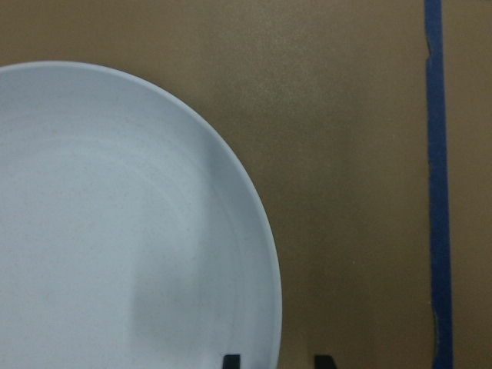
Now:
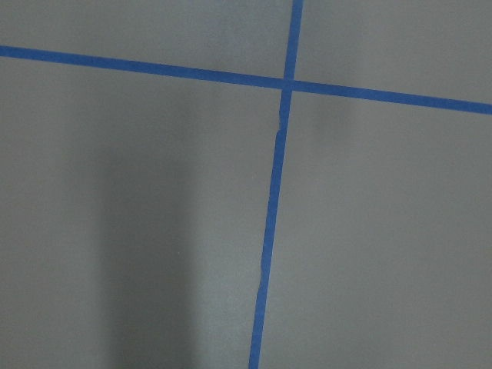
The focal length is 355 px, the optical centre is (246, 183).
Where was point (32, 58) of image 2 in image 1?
out of view
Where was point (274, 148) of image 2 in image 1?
[425, 88]
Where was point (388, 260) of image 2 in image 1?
out of view
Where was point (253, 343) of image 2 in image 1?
out of view
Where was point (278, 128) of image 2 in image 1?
[427, 56]
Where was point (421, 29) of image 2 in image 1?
out of view
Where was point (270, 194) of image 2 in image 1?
[429, 167]
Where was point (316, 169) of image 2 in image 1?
out of view
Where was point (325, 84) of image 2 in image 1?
out of view
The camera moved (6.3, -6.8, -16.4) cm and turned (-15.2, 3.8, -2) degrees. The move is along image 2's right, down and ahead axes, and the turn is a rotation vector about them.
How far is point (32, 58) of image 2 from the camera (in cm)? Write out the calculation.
Same point in image 1: out of view, so can't triangulate
Depth ≈ 33.6 cm
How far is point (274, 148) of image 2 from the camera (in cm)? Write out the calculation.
Same point in image 1: (425, 88)
Lens distortion: small
Without the rotation = (425, 88) rotated by (15.2, -3.8, 2) degrees = (419, -11)
Shift in y = -11 − 148 = -159 px
Pixels from centre = -11 − 183 = -194 px
Depth = (focal length × move down − pixels from centre × move ahead) ÷ shift = (355 × (-6.8) − (-194) × (-16.4)) ÷ (-159) = (-2414 − 3181.6) ÷ (-159) = -5595.6 ÷ (-159) = 35.2 cm
